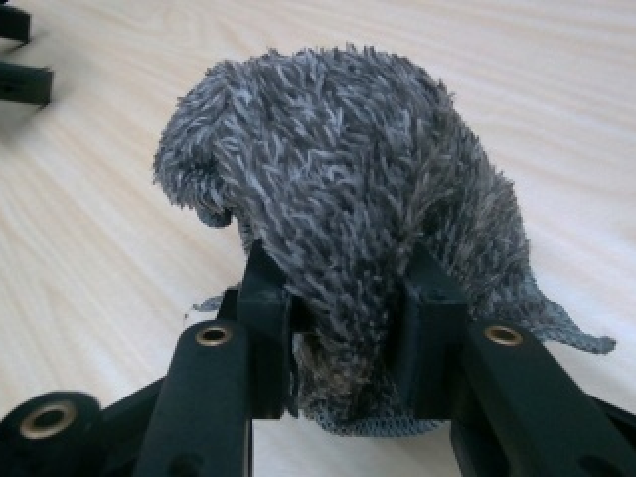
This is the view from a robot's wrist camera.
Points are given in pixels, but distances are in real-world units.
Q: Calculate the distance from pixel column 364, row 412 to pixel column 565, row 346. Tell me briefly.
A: Just about 9.8 centimeters.
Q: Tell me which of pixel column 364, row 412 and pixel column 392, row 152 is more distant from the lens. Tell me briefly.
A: pixel column 364, row 412
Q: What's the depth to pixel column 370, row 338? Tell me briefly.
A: 7.9 centimeters or so.
